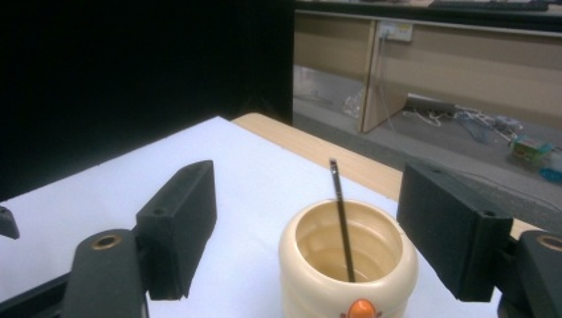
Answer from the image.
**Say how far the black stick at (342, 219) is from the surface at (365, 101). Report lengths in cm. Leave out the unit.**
165.6

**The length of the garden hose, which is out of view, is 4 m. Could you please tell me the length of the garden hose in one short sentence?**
The garden hose is 4 m long.

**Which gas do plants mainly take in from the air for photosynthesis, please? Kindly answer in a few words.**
Carbon dioxide gas.

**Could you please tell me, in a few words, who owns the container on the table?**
Can't tell from the photo.

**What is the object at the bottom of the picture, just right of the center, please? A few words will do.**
A cream-colored round container.

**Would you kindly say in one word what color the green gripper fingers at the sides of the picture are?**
Black.

